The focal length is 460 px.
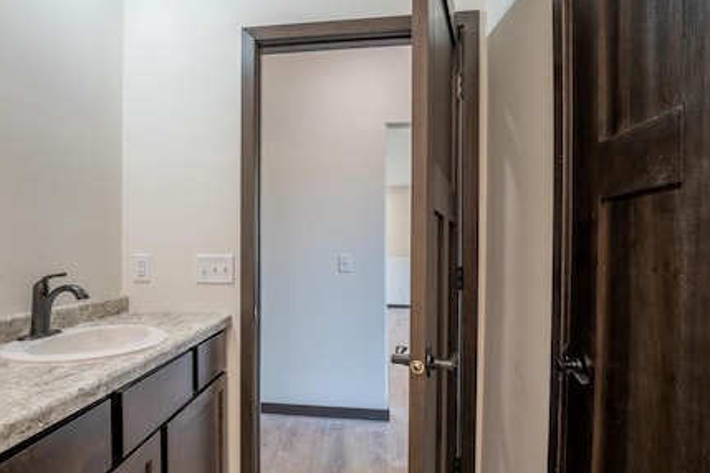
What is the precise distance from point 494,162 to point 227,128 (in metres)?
1.05

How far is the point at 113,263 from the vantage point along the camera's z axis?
181 cm

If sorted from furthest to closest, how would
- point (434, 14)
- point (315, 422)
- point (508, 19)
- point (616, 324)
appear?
point (315, 422) → point (508, 19) → point (434, 14) → point (616, 324)

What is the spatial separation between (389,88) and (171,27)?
1.50 meters

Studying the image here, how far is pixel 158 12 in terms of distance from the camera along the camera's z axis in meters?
1.92

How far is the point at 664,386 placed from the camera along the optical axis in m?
0.79

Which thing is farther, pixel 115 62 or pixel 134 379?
pixel 115 62

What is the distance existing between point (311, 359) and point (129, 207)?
166 cm

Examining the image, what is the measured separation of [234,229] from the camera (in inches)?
73.0

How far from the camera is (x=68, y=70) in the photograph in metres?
1.57

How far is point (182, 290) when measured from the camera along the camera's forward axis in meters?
1.86

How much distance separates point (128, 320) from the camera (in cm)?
168

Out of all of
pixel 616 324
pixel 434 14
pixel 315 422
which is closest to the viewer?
pixel 616 324

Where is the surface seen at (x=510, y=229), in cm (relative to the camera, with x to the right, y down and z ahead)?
(49, -2, 158)

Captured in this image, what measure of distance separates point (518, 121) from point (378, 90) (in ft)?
5.41

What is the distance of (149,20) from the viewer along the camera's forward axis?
1.91 metres

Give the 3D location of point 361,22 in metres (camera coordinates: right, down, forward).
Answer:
(0.01, -0.84, 1.86)

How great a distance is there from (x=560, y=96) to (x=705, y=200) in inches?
22.1

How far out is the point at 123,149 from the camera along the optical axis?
1.90m

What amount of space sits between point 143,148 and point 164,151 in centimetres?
10

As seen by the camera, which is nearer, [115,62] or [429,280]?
[429,280]

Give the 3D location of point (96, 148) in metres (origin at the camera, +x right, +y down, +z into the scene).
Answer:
(-1.04, -0.36, 1.72)
